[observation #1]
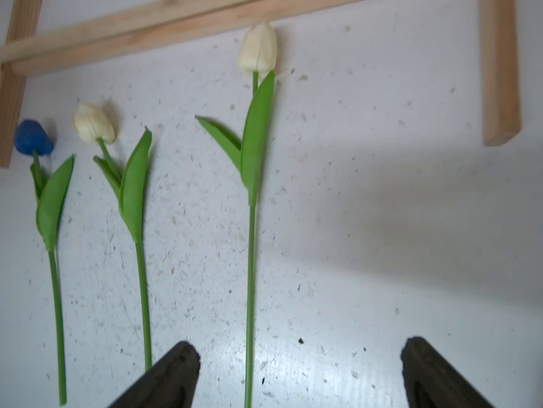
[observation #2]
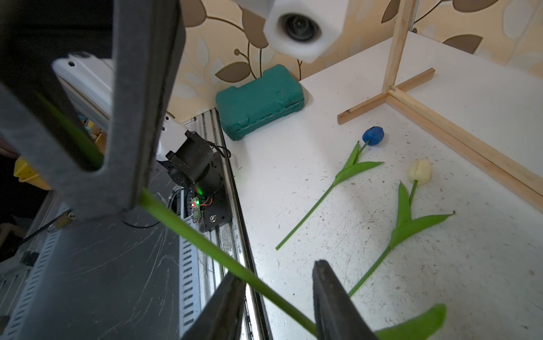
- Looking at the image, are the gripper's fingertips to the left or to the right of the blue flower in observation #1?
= right
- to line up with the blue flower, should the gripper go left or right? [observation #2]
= right
